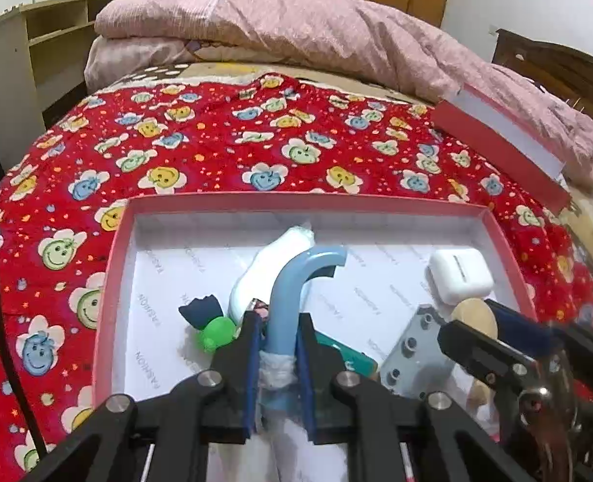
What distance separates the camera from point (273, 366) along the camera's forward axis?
0.099 metres

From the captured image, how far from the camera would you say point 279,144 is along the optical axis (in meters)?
0.272

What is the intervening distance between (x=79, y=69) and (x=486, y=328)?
7.362ft

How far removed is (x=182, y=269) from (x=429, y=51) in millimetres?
813

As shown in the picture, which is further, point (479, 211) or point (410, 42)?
point (410, 42)

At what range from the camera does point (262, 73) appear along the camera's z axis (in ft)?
1.401

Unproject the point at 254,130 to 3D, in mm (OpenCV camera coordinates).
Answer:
(-45, -120, 307)

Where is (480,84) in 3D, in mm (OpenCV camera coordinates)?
(486, -403, 585)

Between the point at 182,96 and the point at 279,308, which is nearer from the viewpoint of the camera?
the point at 279,308

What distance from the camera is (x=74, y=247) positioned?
165 millimetres

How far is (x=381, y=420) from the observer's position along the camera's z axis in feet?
0.212

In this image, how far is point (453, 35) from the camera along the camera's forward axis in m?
2.026

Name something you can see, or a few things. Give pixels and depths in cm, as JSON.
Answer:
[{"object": "green ball", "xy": [215, 333], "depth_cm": 13.3}, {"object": "pink duvet", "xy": [285, 25], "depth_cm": 55.3}, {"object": "light blue curved handle", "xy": [293, 281], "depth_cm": 11.6}, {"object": "pink-rimmed shallow box", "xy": [113, 263], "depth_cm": 13.4}]

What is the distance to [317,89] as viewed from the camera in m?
0.439

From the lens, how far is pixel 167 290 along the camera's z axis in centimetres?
16.1

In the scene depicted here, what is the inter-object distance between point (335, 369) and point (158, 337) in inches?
4.11
